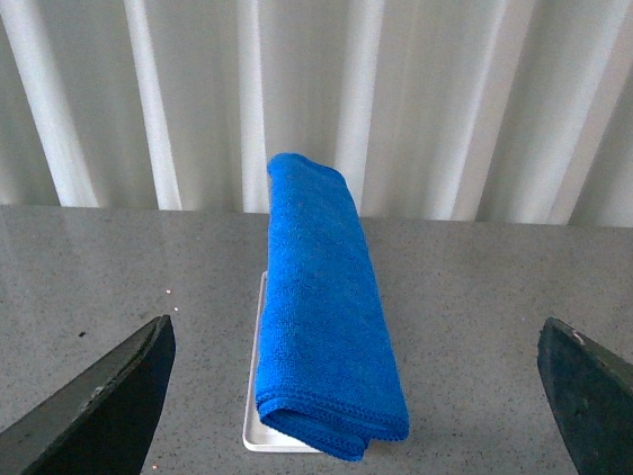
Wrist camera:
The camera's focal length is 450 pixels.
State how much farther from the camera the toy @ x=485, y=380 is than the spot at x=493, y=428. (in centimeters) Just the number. Not in frame
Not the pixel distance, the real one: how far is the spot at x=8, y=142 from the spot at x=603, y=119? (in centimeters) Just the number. 89.5
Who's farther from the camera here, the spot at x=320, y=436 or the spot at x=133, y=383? spot at x=320, y=436
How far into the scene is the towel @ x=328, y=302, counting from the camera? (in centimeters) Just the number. 34.6
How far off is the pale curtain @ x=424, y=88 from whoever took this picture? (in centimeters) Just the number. 65.1
